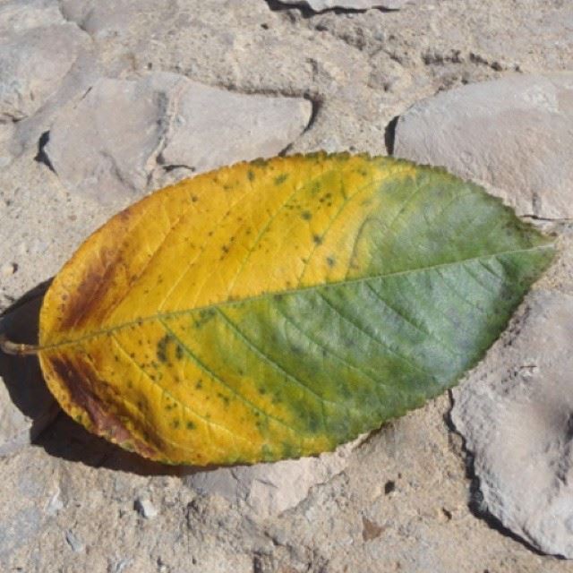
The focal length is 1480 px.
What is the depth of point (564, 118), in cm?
30.3
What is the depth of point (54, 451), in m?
0.279
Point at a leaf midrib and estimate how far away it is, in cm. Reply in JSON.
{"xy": [286, 293], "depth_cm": 25.6}
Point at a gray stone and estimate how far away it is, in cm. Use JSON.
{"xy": [165, 131], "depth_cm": 31.5}
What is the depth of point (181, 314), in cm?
25.8
